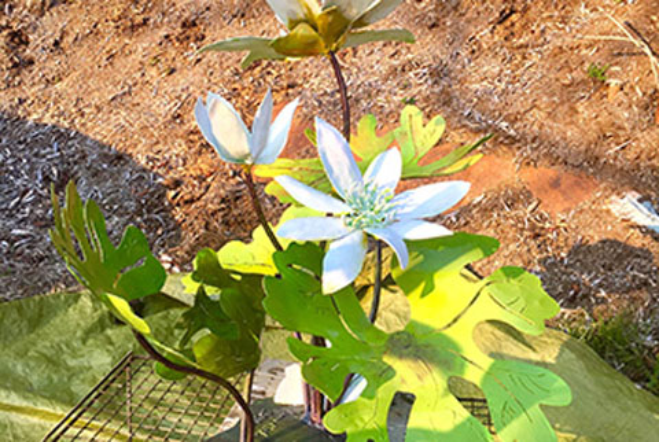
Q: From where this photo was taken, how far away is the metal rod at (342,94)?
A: 1216 mm
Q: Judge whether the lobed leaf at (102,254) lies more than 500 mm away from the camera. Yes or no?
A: Yes
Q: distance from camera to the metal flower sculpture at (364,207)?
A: 1105 mm
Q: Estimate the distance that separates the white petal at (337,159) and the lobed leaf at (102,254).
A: 292 mm
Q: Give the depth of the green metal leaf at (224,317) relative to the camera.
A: 1188 mm
